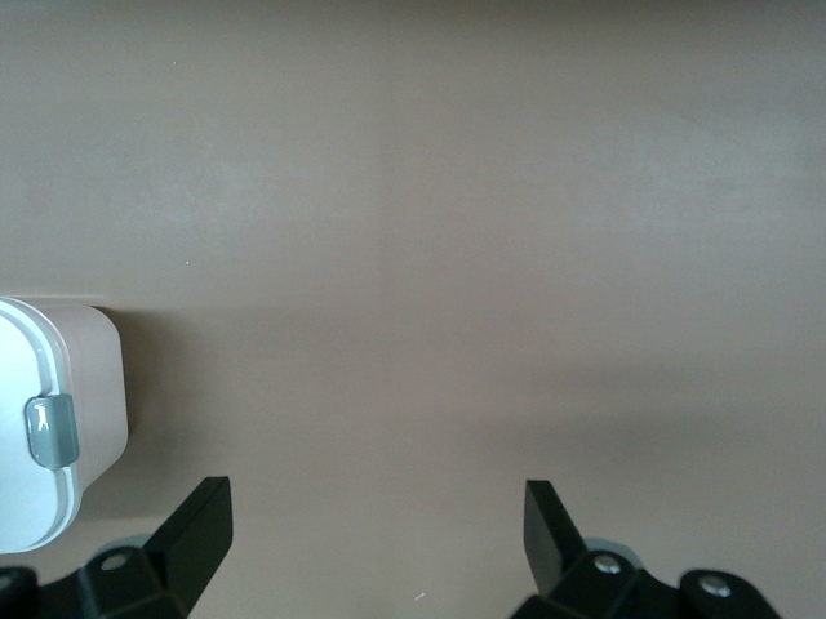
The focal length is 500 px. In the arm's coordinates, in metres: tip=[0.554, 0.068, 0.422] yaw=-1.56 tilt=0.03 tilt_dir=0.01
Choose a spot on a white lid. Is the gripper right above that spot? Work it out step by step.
White lid: at (39, 476)
Spot straight below the gripper: (403, 333)
Offset right in the picture ~ -0.314 m
Offset up in the picture ~ -0.103 m
Picture right, in the arm's axes = (cos(yaw), sin(yaw)) = (cos(-1.56), sin(-1.56)) = (0.011, -1.000)
Picture up, in the arm's axes = (-sin(yaw), cos(yaw)) = (1.000, 0.011)
Move = offset right * picture right + offset up * picture up = -0.314 * (0.011, -1.000) + (-0.103) * (1.000, 0.011) = (-0.106, 0.313) m
Target = tip + move = (0.554, 0.068) + (-0.106, 0.313) = (0.448, 0.381) m
Distance to move = sqrt((-0.106)**2 + 0.313**2) = 0.330 m
Lined up (within 0.02 m)? 0.330 >= 0.02, so no
